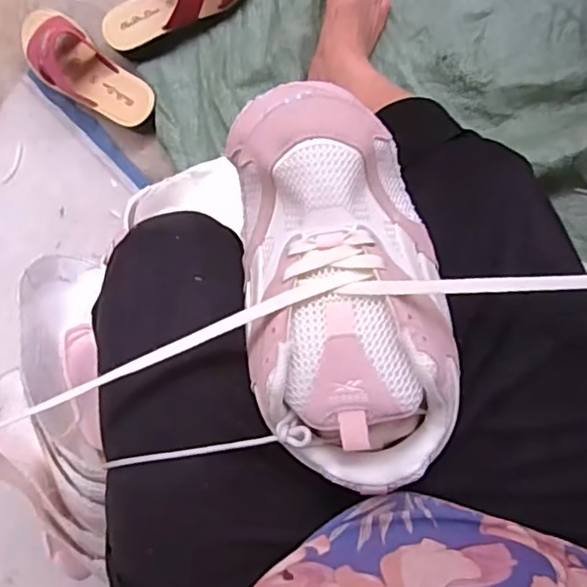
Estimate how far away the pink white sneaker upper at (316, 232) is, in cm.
37.1
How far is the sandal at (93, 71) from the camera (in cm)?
79.1
